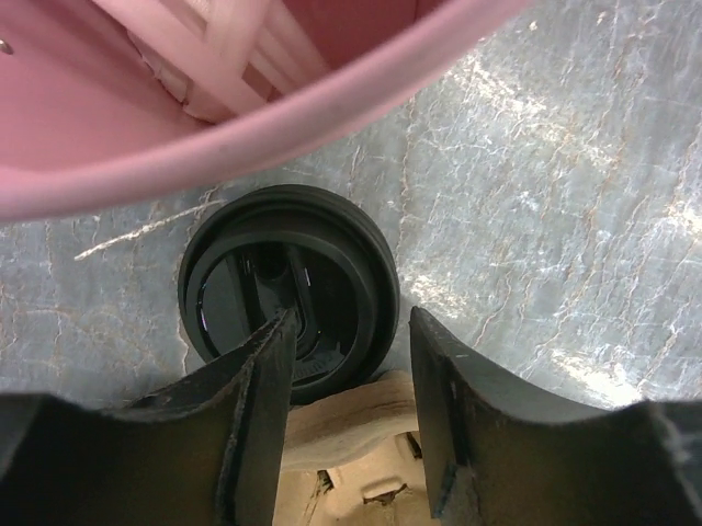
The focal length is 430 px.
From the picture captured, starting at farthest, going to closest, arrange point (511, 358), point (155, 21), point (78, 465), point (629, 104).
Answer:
point (511, 358) → point (629, 104) → point (155, 21) → point (78, 465)

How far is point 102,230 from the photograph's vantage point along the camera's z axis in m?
0.178

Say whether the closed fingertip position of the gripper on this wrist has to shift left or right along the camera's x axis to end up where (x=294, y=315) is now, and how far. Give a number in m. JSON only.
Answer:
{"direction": "left", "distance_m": 0.019}

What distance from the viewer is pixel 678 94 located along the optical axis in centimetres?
17.2

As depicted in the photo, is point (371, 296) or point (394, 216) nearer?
point (371, 296)

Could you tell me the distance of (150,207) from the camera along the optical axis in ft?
0.576

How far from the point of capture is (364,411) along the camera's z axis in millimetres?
146

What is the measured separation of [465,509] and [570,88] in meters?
0.162

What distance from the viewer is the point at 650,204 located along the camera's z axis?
0.610 ft

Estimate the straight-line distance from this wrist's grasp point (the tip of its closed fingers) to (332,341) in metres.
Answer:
0.017

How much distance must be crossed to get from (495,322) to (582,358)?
50mm

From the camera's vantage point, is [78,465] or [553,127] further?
[553,127]

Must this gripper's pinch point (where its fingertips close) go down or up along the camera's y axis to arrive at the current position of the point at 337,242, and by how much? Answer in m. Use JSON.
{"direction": "up", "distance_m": 0.026}

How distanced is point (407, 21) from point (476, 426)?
0.146m

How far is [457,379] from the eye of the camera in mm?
88

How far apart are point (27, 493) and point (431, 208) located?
164mm

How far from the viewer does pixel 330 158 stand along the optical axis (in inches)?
6.83

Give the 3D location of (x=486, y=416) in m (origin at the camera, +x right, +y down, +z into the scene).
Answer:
(0.020, 0.024, 0.066)

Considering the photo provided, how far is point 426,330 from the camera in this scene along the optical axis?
0.403 ft

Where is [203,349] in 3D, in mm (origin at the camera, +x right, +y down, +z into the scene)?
(-61, 33, 169)

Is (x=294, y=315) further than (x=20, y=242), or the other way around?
(x=20, y=242)

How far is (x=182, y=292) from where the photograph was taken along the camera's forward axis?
0.163m

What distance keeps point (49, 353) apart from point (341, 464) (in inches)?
5.69

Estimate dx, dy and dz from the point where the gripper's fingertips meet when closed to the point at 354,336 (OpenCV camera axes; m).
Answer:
(0.001, 0.008, 0.009)

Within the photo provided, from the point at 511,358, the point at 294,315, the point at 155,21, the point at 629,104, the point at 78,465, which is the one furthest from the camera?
the point at 511,358

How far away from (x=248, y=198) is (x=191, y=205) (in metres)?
0.036

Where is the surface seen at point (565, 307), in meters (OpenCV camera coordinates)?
(0.097, 0.020, 0.199)
